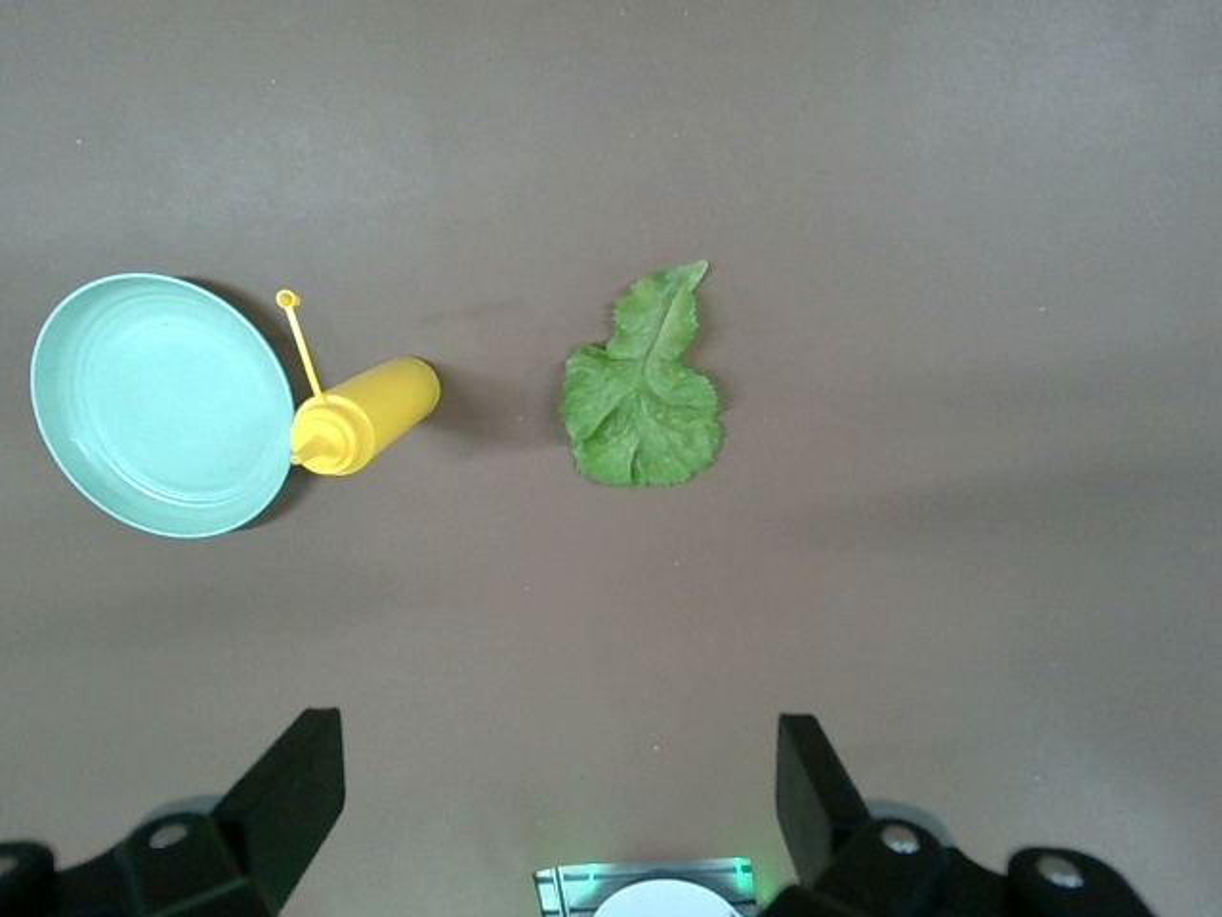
From the lens, the leaf is about 532 millimeters away.
The estimated width of the plate at (159, 390) is 201 millimeters.
The image puts the plate at (159, 390) at a depth of 554 millimeters.
The camera sees the yellow bottle at a depth of 407 millimeters.
